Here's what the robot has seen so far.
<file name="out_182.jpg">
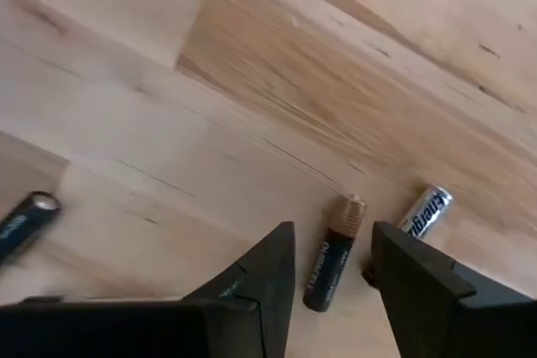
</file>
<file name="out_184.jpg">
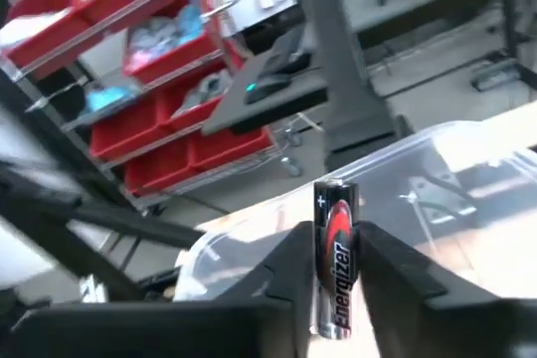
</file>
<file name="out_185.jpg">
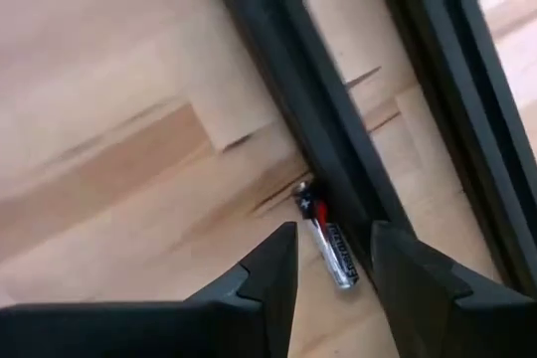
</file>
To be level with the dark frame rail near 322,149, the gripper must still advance 1.2 cm.
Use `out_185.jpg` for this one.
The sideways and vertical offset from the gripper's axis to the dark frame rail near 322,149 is 0.5 cm to the left and 2.6 cm up.
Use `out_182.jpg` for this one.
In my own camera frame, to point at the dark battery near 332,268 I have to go down.
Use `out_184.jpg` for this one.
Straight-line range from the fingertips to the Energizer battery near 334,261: 1.9 cm.
